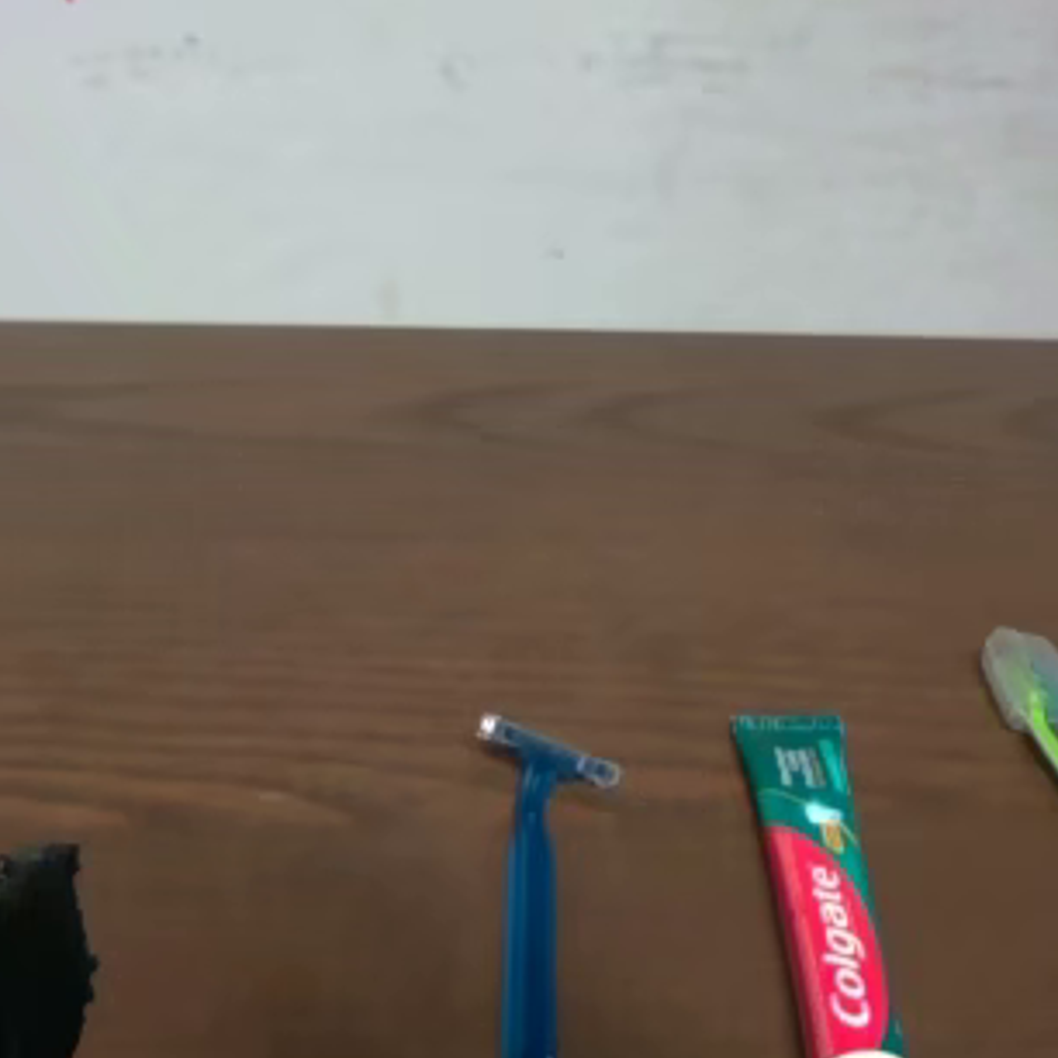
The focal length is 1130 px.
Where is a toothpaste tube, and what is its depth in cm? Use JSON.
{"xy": [786, 741], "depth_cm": 34.1}
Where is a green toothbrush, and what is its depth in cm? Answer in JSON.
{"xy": [1025, 669], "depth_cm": 37.3}
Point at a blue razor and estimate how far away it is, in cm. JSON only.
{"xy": [548, 758], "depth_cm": 33.9}
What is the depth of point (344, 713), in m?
0.358
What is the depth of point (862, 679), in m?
0.382
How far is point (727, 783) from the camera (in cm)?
33.8
